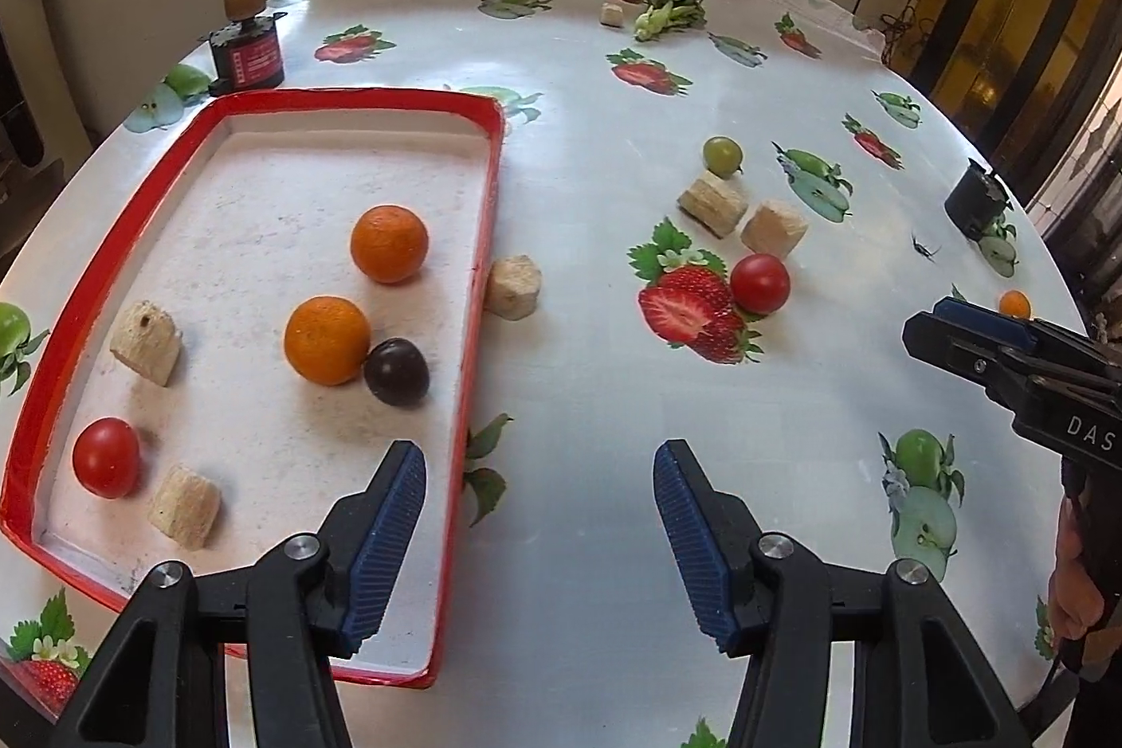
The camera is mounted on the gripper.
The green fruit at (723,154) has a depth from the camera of 11.6 inches.
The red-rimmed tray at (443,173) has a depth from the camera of 10.8 inches.
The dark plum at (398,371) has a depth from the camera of 6.8 inches.
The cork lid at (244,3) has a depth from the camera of 10.1 inches.
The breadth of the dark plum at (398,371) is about 1.1 inches.
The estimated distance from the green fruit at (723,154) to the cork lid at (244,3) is 14.3 inches.
